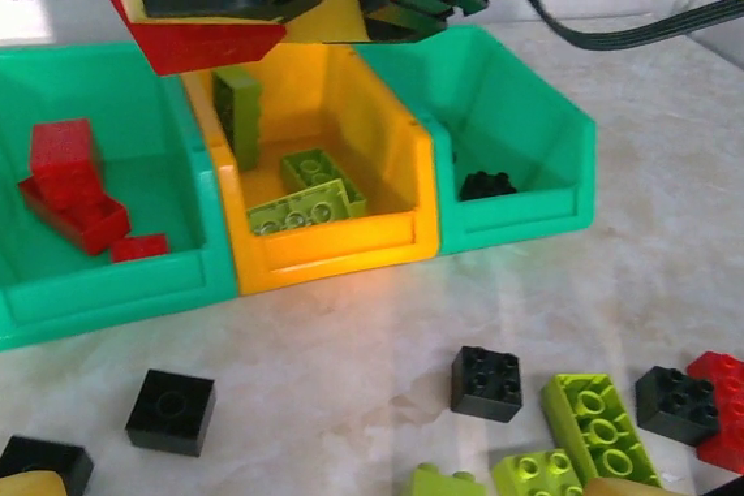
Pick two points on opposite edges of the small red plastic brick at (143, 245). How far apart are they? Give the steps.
Physical size: about 3.0 cm
Opposite edges: (111, 251), (166, 242)
Size in pixels = sqrt((166 - 111)^2 + (251 - 242)^2) = 56 px
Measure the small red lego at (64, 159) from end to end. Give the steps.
Physical size: about 5.0 cm
Opposite edges: (60, 121), (71, 209)
Size in pixels = sqrt((71 - 60)^2 + (209 - 121)^2) = 89 px
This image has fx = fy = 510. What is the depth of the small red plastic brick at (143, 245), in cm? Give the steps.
Distance from the camera = focal length * physical size / size in pixels = 510 * 3.0 / 56 = 27.3 cm
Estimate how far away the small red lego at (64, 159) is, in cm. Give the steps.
Distance from the camera = focal length * physical size / size in pixels = 510 * 5.0 / 89 = 28.7 cm
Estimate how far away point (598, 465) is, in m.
0.242
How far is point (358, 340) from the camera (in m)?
0.294
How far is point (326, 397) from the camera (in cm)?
26.9
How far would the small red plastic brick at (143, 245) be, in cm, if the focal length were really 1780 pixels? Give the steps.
Distance from the camera = focal length * physical size / size in pixels = 1780 * 3.0 / 56 = 95.4 cm
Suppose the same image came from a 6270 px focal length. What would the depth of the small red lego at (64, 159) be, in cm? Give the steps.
Distance from the camera = focal length * physical size / size in pixels = 6270 * 5.0 / 89 = 352.2 cm
